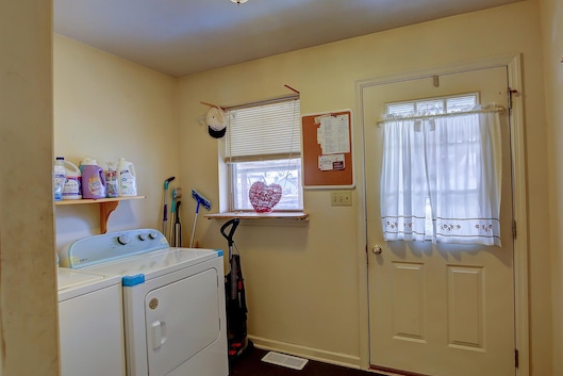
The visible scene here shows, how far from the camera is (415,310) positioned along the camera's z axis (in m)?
1.95

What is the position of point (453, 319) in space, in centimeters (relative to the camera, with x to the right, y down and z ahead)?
(111, 84, 184)

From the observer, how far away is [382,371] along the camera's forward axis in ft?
6.72

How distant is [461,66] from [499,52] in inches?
8.3

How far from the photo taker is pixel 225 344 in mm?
2163

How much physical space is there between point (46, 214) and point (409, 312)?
2066 mm

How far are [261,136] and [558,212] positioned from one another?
202 cm

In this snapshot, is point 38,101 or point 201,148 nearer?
point 38,101

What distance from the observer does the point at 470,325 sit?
180 cm

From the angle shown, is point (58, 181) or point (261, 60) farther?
point (261, 60)

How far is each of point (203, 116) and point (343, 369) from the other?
234 centimetres

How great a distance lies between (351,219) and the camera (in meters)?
2.13

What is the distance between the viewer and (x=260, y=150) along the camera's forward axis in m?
2.56

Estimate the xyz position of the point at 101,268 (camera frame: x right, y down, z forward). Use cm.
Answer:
(-103, 47, 180)

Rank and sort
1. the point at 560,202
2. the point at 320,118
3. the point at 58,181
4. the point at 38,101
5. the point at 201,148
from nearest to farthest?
the point at 38,101
the point at 560,202
the point at 58,181
the point at 320,118
the point at 201,148

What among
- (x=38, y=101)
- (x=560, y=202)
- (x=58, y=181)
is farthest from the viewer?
(x=58, y=181)

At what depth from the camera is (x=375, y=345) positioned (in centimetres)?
207

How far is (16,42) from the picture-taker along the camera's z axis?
49 cm

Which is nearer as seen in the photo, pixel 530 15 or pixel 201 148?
pixel 530 15

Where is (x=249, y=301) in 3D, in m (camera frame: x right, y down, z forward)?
(-0.26, 0.97, 2.56)

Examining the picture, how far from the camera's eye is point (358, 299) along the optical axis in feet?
6.94

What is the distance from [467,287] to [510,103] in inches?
44.9

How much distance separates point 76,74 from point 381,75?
2.09 metres
